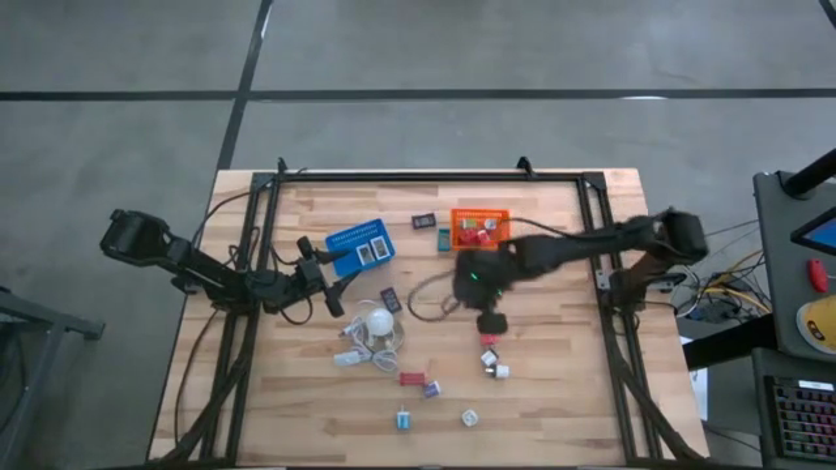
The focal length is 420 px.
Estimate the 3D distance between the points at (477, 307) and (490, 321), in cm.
5.5
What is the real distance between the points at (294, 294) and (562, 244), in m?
0.541
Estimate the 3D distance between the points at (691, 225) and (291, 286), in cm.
74.6
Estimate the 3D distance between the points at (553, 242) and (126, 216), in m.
0.730
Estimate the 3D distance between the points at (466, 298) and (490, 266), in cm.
8.7
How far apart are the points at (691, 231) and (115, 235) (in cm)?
93.9
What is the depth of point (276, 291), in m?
0.792
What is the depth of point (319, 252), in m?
0.904
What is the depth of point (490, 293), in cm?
84.4
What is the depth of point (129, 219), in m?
0.698
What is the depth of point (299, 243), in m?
0.909
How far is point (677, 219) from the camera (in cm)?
68.4
